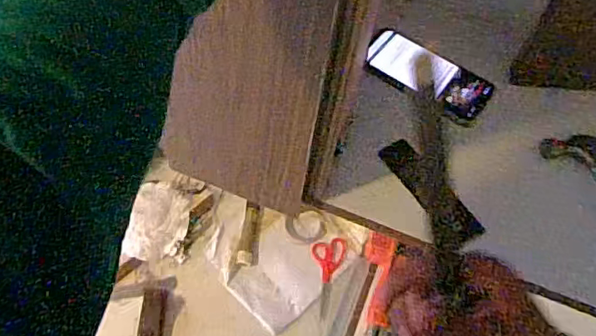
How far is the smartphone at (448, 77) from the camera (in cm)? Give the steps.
Edges: (369, 45), (484, 108)
Physical span across the view ≈ 16.9 cm
Apparent span = sqrt((484 - 369)^2 + (108 - 45)^2) = 131 px
Focal length ≈ 530 px
Depth = focal length * physical span / apparent span = 530 * 16.9 / 131 = 68.4 cm
